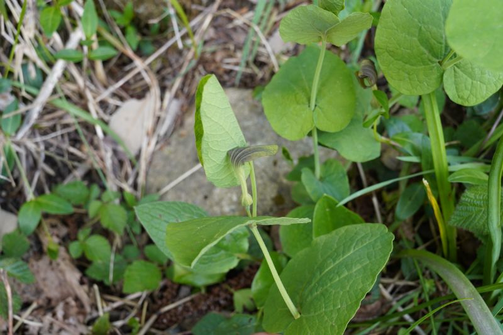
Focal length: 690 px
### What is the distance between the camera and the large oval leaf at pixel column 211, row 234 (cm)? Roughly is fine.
28

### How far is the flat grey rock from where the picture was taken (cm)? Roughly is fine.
44

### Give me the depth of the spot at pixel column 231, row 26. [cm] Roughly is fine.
51

